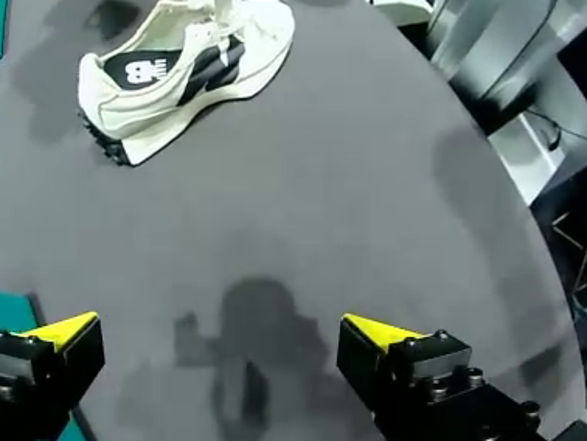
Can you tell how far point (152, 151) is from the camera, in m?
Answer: 0.314 metres.
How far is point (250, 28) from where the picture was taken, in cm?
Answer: 31.1 centimetres.
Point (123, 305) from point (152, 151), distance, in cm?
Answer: 16.0 centimetres.
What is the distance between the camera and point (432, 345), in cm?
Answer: 7.7 centimetres.
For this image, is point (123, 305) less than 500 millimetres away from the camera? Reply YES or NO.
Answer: YES.
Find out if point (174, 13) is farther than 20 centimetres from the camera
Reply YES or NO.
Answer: YES.
